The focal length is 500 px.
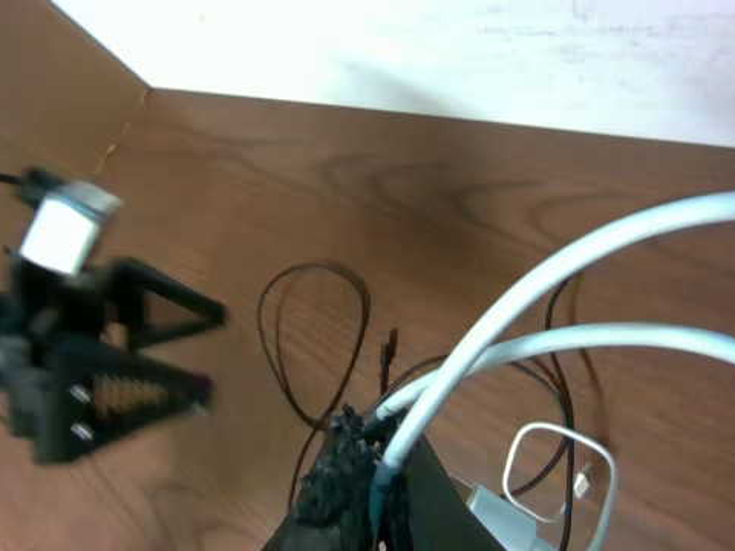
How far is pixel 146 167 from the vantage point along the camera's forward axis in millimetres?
869

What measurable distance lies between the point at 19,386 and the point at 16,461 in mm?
651

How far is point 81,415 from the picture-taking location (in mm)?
245

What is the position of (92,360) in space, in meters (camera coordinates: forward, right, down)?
(0.239, -0.134, 0.042)

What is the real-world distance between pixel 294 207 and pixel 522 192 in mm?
301

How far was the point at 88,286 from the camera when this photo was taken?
290 millimetres

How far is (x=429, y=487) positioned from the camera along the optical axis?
0.212 feet

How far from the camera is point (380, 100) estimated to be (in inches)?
25.69

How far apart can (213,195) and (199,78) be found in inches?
9.06

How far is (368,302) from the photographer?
0.575 metres

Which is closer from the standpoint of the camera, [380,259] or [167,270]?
[380,259]

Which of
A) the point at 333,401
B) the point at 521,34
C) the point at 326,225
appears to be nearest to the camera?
the point at 521,34

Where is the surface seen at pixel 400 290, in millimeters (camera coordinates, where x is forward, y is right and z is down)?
(563, 37, 16)

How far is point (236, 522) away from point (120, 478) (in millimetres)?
201

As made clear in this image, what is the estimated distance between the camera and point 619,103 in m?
0.475

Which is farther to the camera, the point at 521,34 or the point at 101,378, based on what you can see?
the point at 521,34

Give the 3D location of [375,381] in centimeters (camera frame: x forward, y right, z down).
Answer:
(53.4, 0.9, 11.4)

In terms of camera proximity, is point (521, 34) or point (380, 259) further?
point (380, 259)

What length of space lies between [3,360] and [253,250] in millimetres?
448

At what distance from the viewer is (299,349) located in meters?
0.591

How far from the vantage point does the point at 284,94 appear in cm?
75.7

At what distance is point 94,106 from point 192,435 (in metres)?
0.651

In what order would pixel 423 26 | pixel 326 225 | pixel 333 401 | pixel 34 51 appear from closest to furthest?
pixel 423 26
pixel 333 401
pixel 326 225
pixel 34 51
